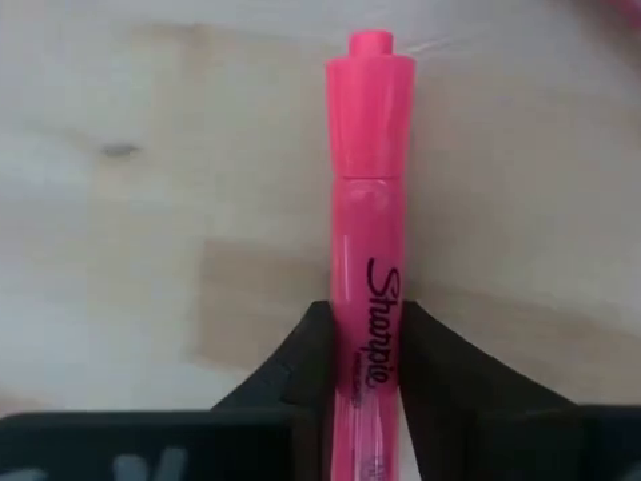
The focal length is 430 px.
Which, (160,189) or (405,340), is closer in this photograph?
(405,340)

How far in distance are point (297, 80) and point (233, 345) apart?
7.1 cm

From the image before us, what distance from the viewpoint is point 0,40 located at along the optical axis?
0.369 feet

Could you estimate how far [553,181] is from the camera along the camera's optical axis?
0.311 feet

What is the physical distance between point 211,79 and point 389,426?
0.297 ft

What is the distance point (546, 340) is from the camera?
103 mm

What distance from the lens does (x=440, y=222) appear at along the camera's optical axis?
10.2 centimetres

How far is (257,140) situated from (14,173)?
0.07 m

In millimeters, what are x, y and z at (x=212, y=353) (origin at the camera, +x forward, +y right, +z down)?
(122, -30, 32)

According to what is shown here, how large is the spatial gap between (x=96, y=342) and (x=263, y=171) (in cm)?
7.4

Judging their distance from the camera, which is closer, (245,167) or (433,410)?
(433,410)

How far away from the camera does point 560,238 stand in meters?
0.10

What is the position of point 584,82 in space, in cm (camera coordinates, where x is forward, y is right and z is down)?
(8.9, 5.5, -3.3)

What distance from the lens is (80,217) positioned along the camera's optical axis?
12.0cm

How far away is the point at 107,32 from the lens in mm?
106

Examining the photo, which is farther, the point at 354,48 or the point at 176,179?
the point at 176,179

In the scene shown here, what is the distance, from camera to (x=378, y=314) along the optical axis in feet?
0.30

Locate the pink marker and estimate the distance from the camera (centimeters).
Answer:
(367,201), 9.1 centimeters
